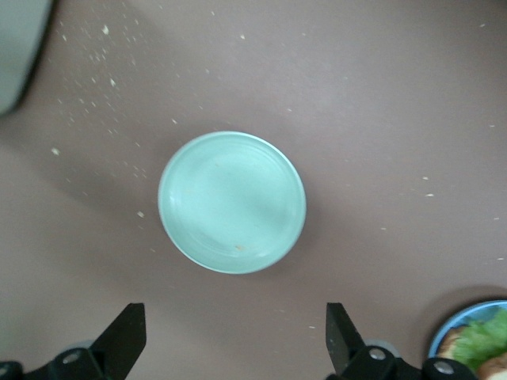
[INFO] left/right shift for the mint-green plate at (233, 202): left 23 millimeters
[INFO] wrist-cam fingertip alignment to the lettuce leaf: right 325 millimeters and down 169 millimeters
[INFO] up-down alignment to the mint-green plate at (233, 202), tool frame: up 26 millimeters
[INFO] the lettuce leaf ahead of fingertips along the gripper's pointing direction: 249 millimeters
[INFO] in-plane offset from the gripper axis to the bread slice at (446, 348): right 286 millimeters and down 187 millimeters
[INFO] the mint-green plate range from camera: 438 millimeters
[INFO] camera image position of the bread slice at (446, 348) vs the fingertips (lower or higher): lower
